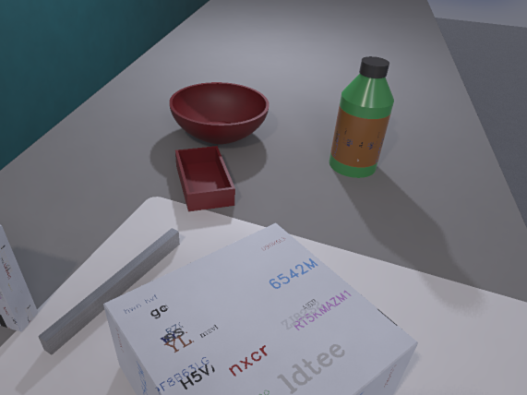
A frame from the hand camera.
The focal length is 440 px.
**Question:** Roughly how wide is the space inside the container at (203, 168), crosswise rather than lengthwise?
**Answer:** About 0.04 m.

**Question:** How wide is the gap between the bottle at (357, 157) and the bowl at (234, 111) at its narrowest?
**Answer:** About 0.09 m.

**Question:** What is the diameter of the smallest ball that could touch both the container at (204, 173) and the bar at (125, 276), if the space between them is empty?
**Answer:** About 0.05 m.

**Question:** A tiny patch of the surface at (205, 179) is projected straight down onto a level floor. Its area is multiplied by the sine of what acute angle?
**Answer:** About 90 deg.

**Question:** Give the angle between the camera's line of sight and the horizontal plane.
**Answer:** About 37 deg.

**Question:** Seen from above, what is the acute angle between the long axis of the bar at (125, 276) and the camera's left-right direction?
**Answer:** About 59 deg.

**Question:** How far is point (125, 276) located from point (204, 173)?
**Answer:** About 0.19 m.

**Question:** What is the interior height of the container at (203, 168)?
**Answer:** About 0.02 m.

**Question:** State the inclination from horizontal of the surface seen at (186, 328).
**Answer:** About 0 deg.

